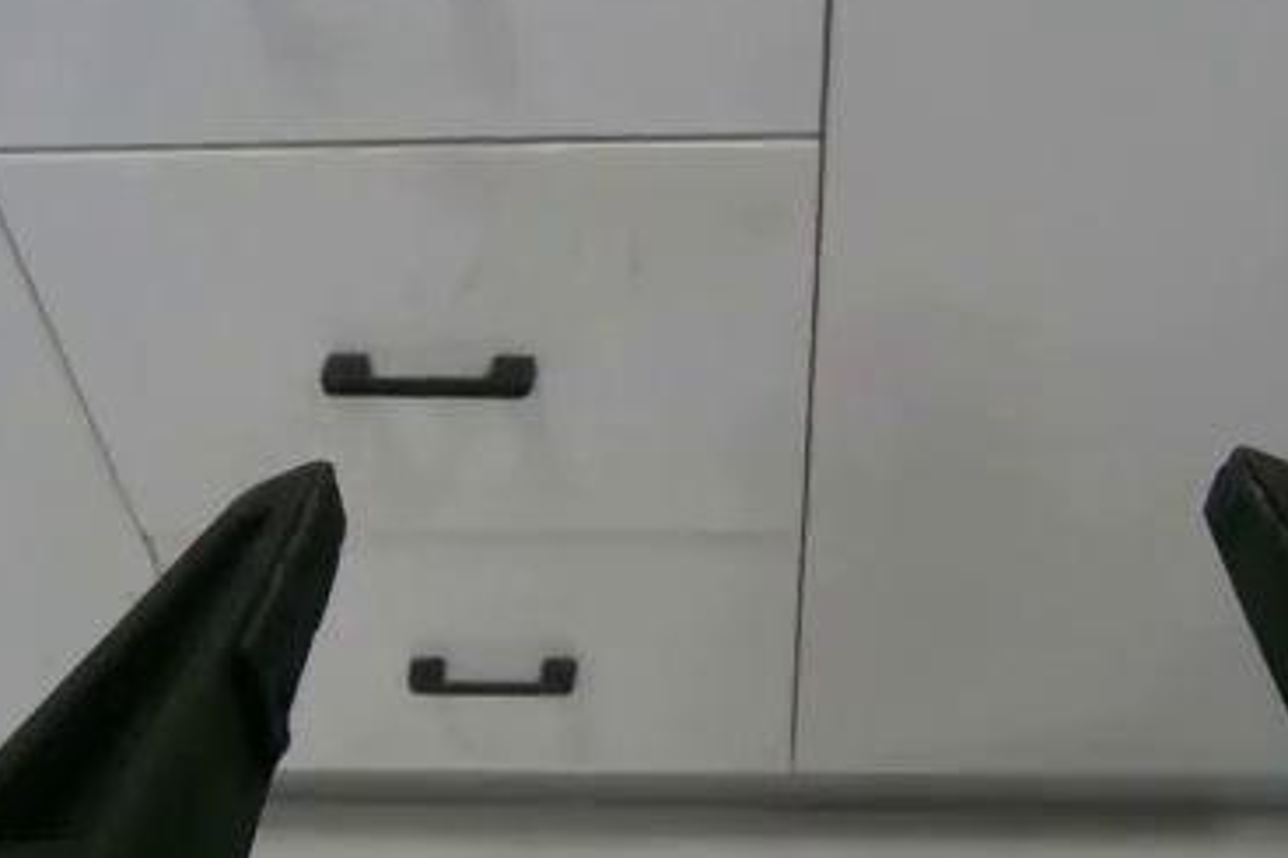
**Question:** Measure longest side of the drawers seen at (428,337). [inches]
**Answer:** 14.3 inches.

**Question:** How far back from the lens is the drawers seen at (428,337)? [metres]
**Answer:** The depth is 0.557 metres.

